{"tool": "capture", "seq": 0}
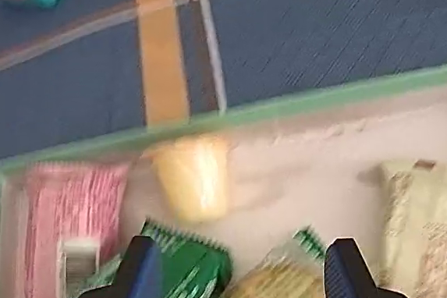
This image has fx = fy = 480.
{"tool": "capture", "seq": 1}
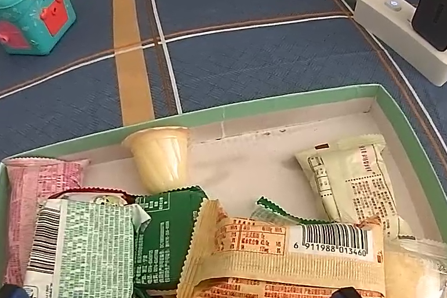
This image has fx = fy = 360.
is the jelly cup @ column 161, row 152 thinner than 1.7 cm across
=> no
